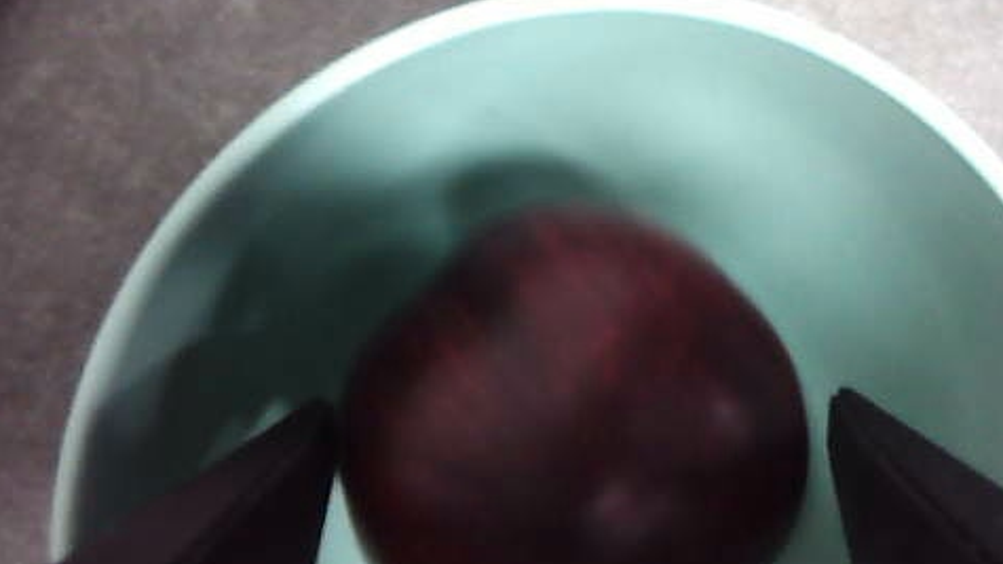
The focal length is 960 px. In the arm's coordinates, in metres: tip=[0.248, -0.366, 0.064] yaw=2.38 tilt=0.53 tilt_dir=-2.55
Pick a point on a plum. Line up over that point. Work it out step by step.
Plum: pixel (583, 455)
Spot straight below the gripper: (594, 422)
Error right in the image ≈ -0.004 m
Error up in the image ≈ -0.001 m
Image right, in the arm's axes = (cos(yaw), sin(yaw)) = (cos(2.38), sin(2.38)) = (-0.724, 0.690)
Image up, in the arm's axes = (-sin(yaw), cos(yaw)) = (-0.690, -0.724)
Move = error right * image right + error up * image up = -0.004 * (-0.724, 0.690) + (-0.001) * (-0.690, -0.724) = (0.004, -0.002) m
Target = tip + move = (0.248, -0.366) + (0.004, -0.002) = (0.252, -0.368) m
Length of the move = sqrt(0.004^2 + (-0.002)^2) = 0.004 m
Lined up already (within 0.02 m)? 0.004 < 0.02, so yes
